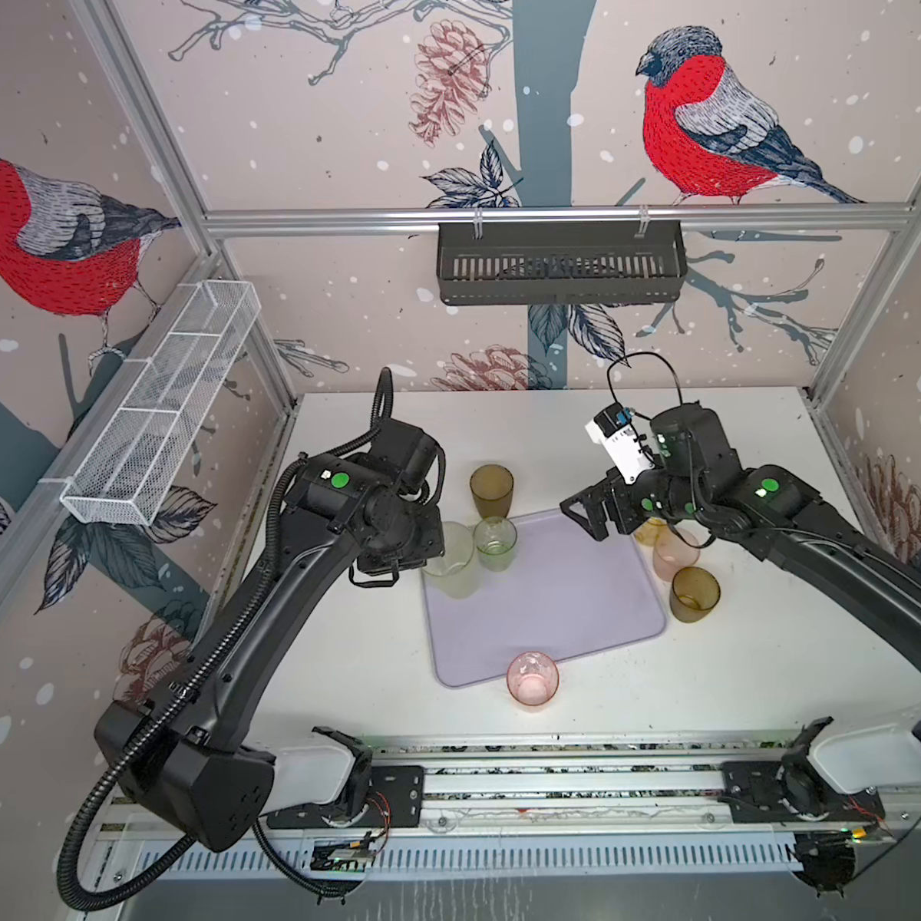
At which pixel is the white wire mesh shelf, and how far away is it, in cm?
(127, 471), 71.5 cm
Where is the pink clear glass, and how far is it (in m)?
(533, 681), 0.838 m
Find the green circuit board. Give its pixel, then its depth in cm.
(322, 856), 71.3 cm
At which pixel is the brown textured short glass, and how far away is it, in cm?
(694, 592), 89.9 cm
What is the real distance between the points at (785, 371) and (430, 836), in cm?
107.4
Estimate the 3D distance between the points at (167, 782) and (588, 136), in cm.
93.5
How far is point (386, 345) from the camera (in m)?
1.171
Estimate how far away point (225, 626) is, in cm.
42.4
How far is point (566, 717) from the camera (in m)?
0.813
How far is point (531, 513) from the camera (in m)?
1.031
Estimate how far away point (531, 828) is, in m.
0.724
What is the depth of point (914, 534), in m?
0.966
